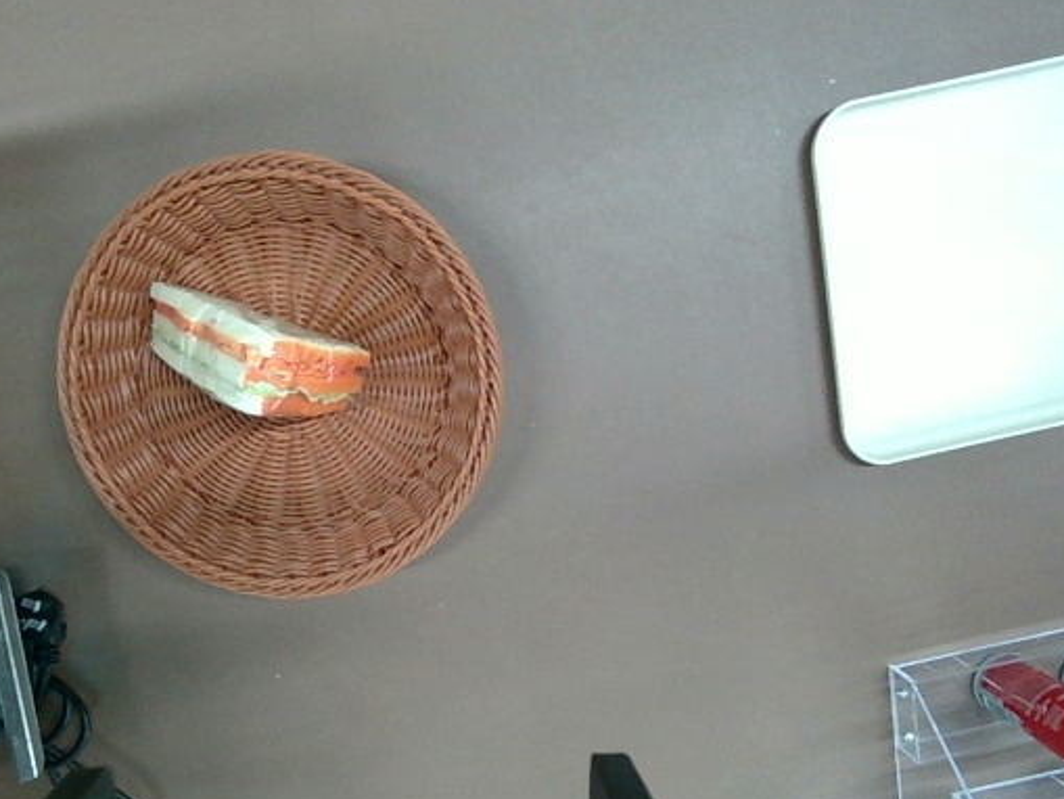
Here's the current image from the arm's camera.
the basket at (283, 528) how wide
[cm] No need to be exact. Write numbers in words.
Twenty-nine centimetres.

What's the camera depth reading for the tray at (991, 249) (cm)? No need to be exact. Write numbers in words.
Sixty centimetres.

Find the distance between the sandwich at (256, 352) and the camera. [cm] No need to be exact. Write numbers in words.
Forty-six centimetres.

